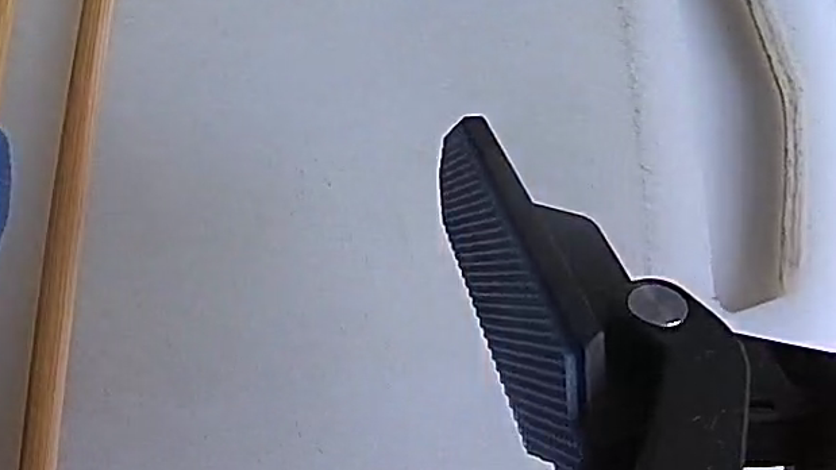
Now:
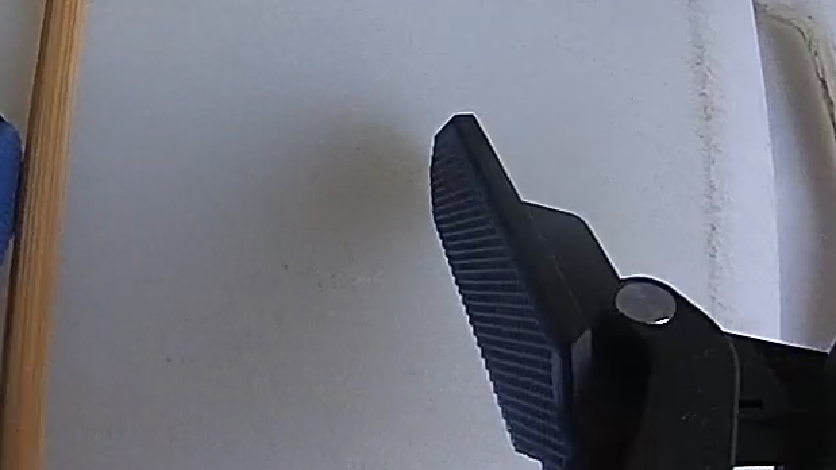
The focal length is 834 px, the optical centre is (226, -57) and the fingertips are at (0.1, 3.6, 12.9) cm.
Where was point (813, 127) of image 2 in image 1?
[730, 23]
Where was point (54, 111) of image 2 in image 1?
[84, 116]
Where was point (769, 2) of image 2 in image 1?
out of view
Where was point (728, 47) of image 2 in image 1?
out of view
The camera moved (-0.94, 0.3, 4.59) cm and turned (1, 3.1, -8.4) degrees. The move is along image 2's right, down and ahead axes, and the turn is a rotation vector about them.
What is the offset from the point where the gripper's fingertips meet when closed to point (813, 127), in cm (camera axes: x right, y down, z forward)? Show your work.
Match in image 1: (730, 23)
Lens distortion: too large to triangulate
Depth by eye ≈ 13.0 cm
Right of the camera ≈ 11.5 cm
Down from the camera ≈ 3.6 cm
Offset = (right, down, depth) - fingertips = (11.5, 3.6, 13.0) - (0.1, 3.6, 12.9) = (11.4, 0.0, 0.1) cm
Between the fingers? no
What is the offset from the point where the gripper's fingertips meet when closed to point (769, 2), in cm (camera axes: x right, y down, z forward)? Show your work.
Match in image 1: out of view, so can't triangulate
Depth by eye ≈ 14.4 cm
Right of the camera ≈ 11.1 cm
Down from the camera ≈ 1.2 cm
Offset = (right, down, depth) - fingertips = (11.1, 1.2, 14.4) - (0.1, 3.6, 12.9) = (11.0, -2.4, 1.5) cm
Between the fingers? no
